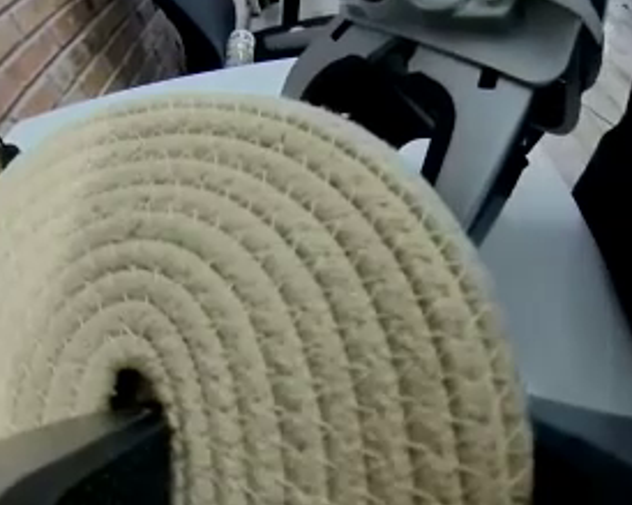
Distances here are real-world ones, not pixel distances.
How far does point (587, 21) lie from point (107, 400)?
190 millimetres

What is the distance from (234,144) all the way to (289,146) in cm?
1.7

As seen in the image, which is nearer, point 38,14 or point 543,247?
point 543,247

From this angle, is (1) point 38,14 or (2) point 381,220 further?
(1) point 38,14

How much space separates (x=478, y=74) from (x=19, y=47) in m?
0.65

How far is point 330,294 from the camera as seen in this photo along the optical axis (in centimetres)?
9.0

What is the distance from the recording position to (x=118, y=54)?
670mm

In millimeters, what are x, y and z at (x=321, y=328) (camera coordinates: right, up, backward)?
(1, -20, -89)

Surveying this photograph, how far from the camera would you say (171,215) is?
0.321 ft

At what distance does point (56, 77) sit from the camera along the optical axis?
1.586ft

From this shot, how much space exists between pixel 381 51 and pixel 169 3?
71.1 centimetres

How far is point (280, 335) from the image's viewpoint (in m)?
0.09

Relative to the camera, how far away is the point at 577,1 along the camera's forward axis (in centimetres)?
7.3

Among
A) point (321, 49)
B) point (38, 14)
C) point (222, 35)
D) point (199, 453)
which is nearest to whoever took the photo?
point (199, 453)

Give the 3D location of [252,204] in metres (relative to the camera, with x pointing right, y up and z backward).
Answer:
(-0.018, 0.014, -0.097)

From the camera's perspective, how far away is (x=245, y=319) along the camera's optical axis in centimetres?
9.2

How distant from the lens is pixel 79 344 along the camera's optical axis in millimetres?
97

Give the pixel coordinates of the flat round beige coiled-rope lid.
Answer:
(266, 330)
